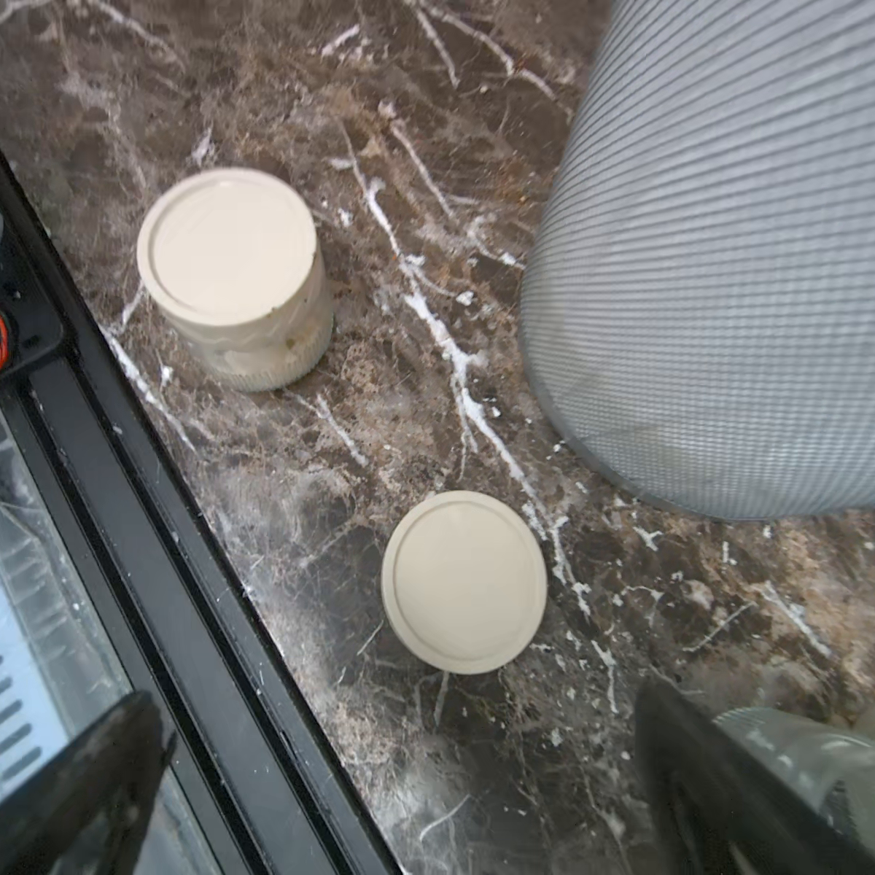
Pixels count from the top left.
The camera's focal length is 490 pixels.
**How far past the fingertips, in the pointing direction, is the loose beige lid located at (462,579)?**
4.7 inches

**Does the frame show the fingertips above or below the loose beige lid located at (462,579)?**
below

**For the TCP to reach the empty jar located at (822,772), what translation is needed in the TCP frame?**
6.1 inches to the right / 3.8 inches down / 1.9 inches forward

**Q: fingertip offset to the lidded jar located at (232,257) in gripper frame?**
3.0 inches to the left / 2.2 inches up / 6.4 inches forward

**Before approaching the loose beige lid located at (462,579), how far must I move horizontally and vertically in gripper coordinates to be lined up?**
1.1 inches to the right / 2.9 inches down

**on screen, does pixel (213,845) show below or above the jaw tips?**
below

